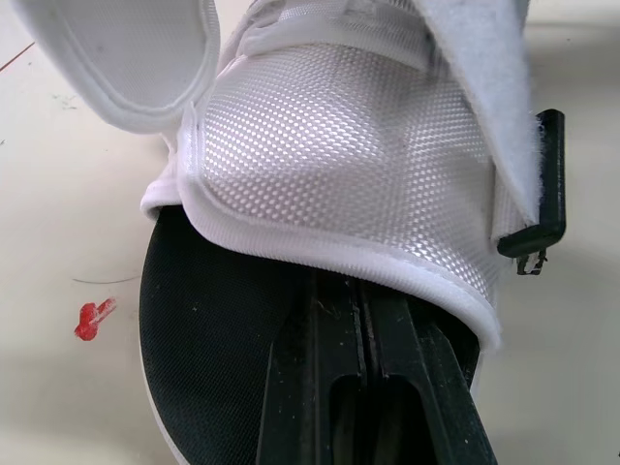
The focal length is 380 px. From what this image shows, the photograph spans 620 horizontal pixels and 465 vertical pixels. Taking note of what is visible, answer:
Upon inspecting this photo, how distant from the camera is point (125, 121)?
3.06 inches

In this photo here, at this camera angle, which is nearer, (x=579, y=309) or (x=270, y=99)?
(x=270, y=99)

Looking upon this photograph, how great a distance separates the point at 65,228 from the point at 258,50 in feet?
0.31

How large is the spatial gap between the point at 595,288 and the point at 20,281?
0.17 m

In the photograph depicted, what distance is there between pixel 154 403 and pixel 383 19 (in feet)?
0.33

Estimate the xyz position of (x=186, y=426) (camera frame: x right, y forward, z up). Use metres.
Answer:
(-0.027, 0.084, -0.042)

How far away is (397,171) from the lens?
0.239 feet

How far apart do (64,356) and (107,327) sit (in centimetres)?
1.2

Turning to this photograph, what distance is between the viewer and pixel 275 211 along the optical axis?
0.07 metres

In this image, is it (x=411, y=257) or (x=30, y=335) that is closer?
(x=411, y=257)

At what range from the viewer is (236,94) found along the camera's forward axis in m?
0.08

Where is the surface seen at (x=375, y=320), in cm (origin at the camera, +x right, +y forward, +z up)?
(1.1, 6.3, -1.4)

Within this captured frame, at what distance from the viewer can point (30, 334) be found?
4.28 inches

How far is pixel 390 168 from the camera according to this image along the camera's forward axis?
0.07 meters

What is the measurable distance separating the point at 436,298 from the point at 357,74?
0.05 m

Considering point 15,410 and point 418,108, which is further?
point 15,410

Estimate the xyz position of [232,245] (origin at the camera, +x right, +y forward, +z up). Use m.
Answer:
(-0.015, 0.072, -0.002)

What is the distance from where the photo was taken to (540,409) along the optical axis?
0.09 m

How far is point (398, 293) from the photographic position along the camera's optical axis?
68 mm

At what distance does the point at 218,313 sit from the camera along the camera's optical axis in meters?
0.09

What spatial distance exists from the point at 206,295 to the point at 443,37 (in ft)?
0.25
